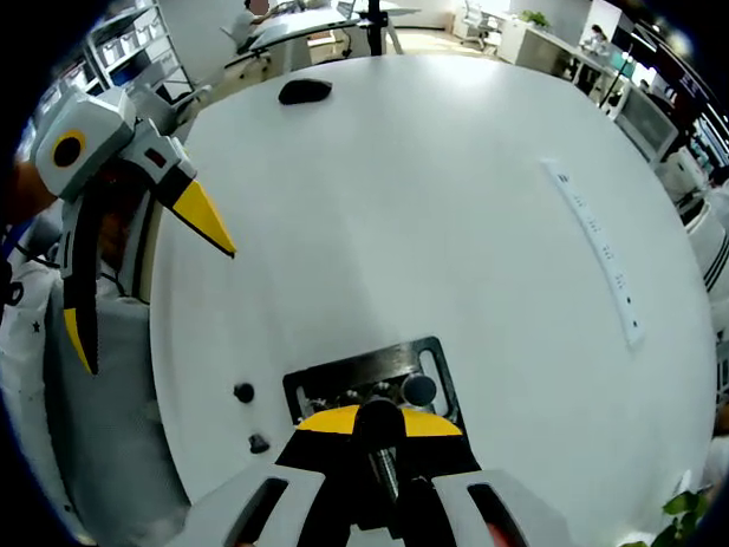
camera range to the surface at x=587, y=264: 215 mm
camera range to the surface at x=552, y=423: 157 mm
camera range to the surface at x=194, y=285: 236 mm
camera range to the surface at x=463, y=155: 280 mm
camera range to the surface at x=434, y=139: 293 mm
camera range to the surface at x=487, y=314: 204 mm
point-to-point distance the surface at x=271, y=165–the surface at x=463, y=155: 249 mm
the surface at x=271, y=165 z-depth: 292 mm
